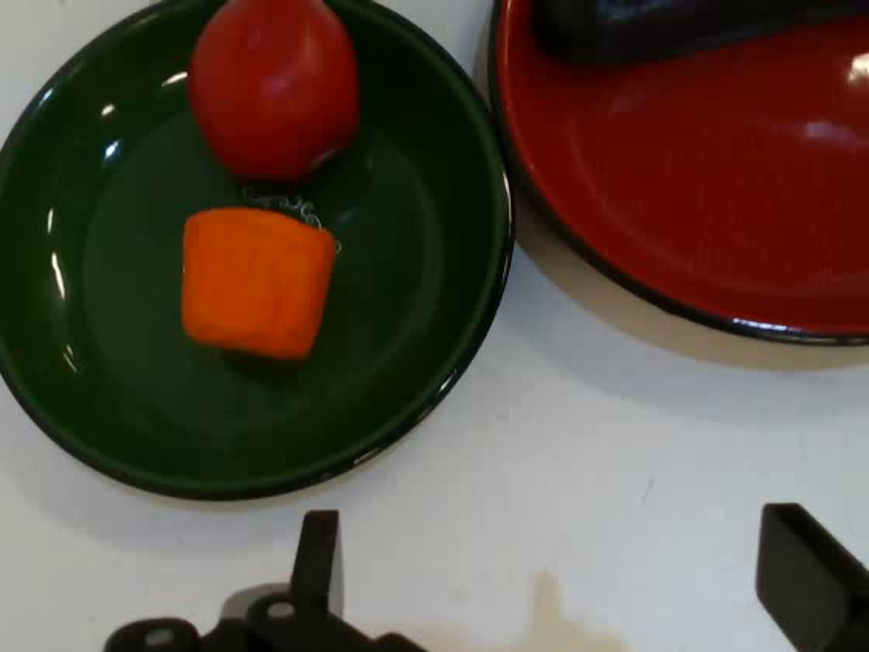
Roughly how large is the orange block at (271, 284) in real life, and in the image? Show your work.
Real span ≈ 5.4 cm
Opposite edges: (185, 268), (325, 294)
Span in pixels = sqrt((325 - 185)^2 + (294 - 268)^2) = 142 px
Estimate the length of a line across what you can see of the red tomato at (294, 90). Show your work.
Real span ≈ 6.8 cm
Opposite edges: (190, 90), (357, 90)
Span in pixels = 357 - 190 = 167 px
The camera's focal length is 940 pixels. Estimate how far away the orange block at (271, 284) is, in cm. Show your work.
Distance = focal length * real span / span in pixels = 940 * 5.4 / 142 = 35.7 cm
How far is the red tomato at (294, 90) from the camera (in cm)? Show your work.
Distance = focal length * real span / span in pixels = 940 * 6.8 / 167 = 38.3 cm
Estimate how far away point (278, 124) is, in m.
0.37
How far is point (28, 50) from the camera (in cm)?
46.0
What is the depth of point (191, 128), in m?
0.43
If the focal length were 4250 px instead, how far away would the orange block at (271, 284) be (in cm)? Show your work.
Distance = focal length * real span / span in pixels = 4250 * 5.4 / 142 = 161.6 cm
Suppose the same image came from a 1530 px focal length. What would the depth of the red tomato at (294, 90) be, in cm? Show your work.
Distance = focal length * real span / span in pixels = 1530 * 6.8 / 167 = 62.3 cm
